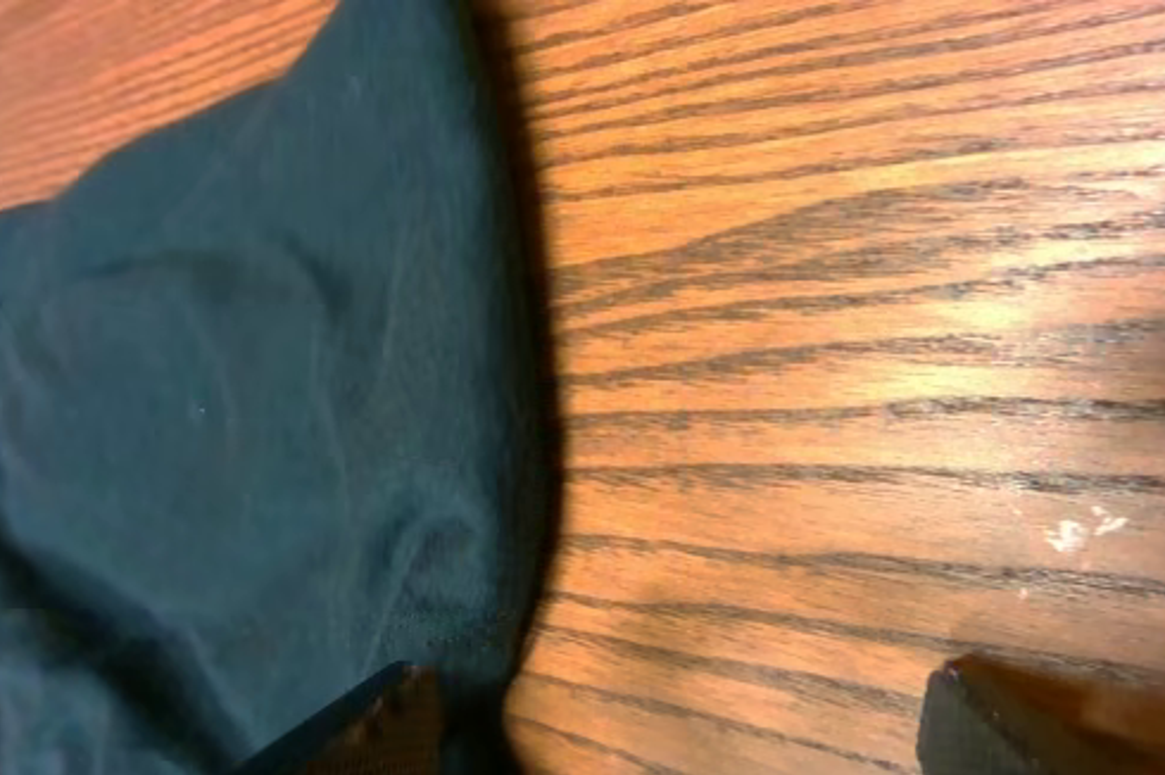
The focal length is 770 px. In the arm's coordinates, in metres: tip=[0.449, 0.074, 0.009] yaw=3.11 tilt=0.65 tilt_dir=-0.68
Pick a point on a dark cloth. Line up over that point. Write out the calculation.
Dark cloth: pixel (241, 483)
Spot straight below the gripper: (758, 654)
Error right in the picture ≈ -0.136 m
Error up in the picture ≈ 0.016 m
Picture right, in the arm's axes = (cos(yaw), sin(yaw)) = (cos(3.11), sin(3.11)) = (-1.000, 0.032)
Picture up, in the arm's axes = (-sin(yaw), cos(yaw)) = (-0.032, -1.000)
Move = error right * picture right + error up * picture up = -0.136 * (-1.000, 0.032) + 0.016 * (-0.032, -1.000) = (0.135, -0.020) m
Goal = tip + move = (0.449, 0.074) + (0.135, -0.020) = (0.584, 0.054) m
Length of the move = sqrt(0.135^2 + (-0.020)^2) = 0.136 m
Lined up already (within 0.02 m)? 0.136 >= 0.02, so no
